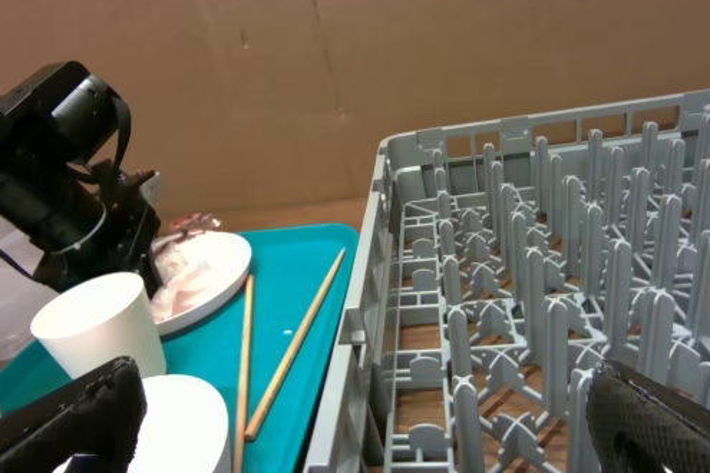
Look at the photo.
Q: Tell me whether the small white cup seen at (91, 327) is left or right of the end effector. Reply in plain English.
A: Left, judging by the image.
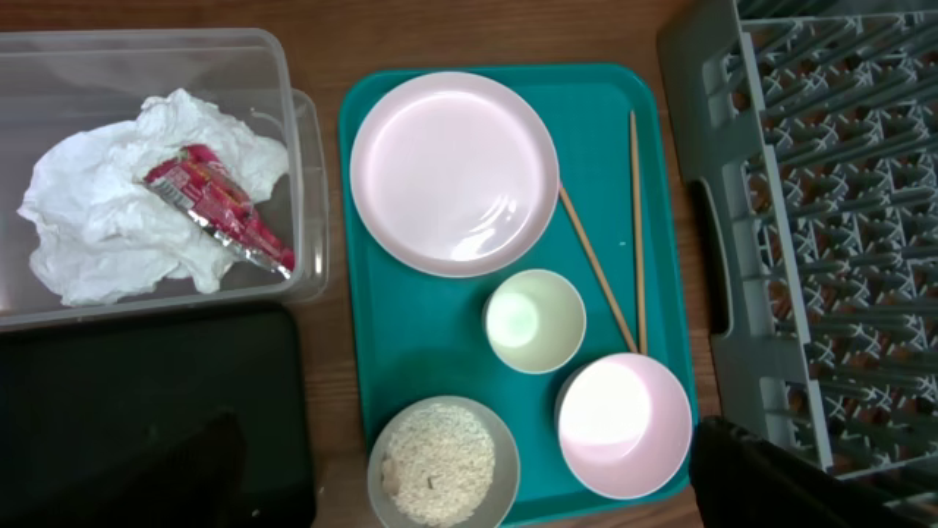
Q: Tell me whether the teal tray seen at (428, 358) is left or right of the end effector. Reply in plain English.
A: Left, judging by the image.
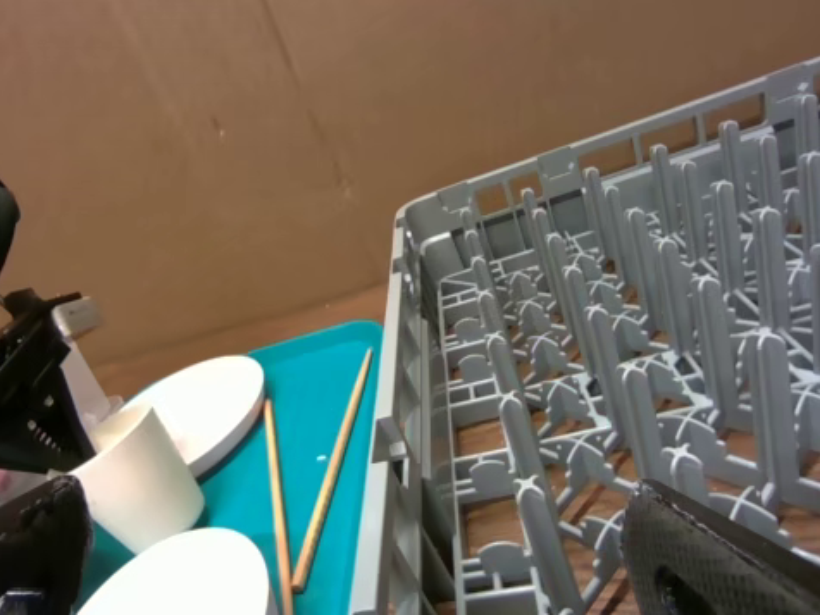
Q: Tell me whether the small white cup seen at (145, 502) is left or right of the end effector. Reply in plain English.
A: Left, judging by the image.
